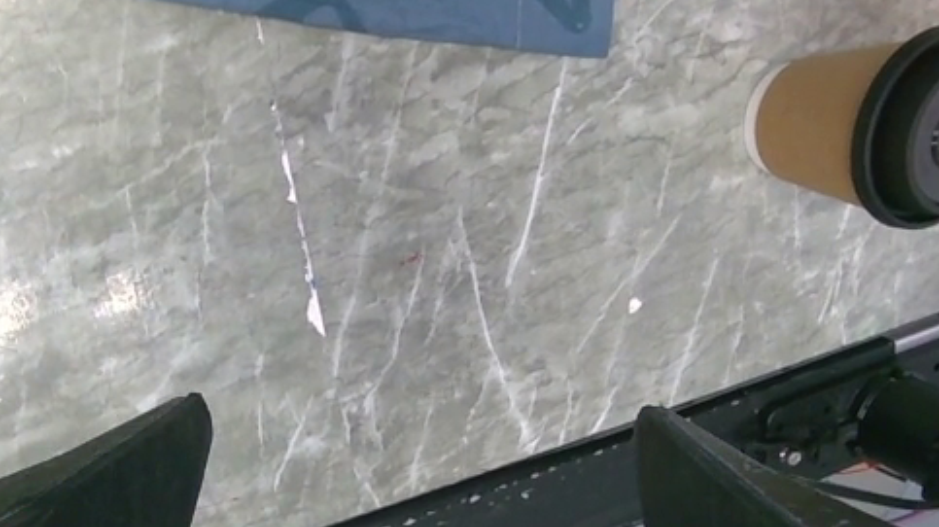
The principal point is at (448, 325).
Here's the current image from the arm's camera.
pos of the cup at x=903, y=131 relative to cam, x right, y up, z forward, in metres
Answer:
0.194, 0.083, 0.321
